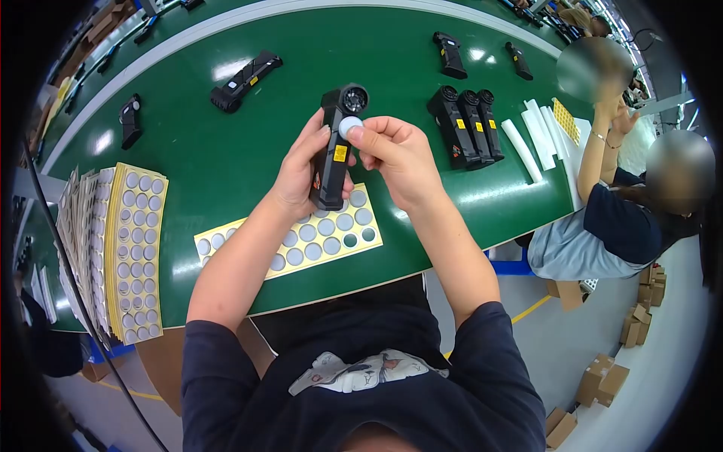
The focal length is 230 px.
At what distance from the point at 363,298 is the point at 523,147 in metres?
0.533

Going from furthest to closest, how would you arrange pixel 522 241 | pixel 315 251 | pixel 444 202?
pixel 522 241 → pixel 315 251 → pixel 444 202

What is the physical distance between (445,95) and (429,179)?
0.223m

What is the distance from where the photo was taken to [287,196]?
27.6cm

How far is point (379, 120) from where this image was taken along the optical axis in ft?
0.826

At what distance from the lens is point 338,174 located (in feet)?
0.885

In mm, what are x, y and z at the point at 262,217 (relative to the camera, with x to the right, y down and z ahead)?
(-135, -21, 283)

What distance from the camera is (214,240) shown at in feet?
1.091

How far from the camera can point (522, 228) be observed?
0.450 m

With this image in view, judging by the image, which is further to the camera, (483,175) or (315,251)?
(483,175)

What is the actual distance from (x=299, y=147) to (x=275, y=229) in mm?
118

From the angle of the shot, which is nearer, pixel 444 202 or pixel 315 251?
pixel 444 202

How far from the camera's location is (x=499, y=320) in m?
0.279

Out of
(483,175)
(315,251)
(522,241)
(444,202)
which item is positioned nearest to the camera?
(444,202)

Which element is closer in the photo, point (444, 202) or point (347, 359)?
point (444, 202)

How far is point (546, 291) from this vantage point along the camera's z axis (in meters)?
1.282

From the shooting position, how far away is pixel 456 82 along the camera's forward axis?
1.390 feet

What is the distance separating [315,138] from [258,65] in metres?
0.286

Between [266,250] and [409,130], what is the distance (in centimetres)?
24.8

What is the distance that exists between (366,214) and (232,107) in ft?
1.094

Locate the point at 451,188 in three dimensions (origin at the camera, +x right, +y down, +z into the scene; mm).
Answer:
(166, -88, 415)

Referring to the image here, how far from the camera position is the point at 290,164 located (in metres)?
0.259

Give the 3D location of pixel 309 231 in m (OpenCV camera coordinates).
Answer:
(-0.089, -0.004, 0.364)
